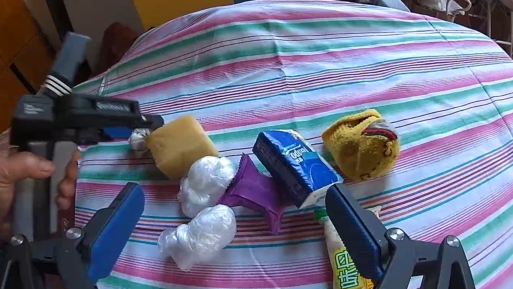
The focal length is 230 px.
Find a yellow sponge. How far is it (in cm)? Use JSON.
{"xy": [176, 144], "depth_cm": 23.7}
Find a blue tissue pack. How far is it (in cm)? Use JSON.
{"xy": [293, 163], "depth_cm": 17.6}
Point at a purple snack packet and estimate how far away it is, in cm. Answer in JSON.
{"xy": [253, 190], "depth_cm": 18.7}
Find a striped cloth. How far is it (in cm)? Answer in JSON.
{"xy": [249, 68], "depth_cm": 33.0}
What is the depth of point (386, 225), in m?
0.16
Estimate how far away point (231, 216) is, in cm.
16.9
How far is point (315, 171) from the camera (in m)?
0.18
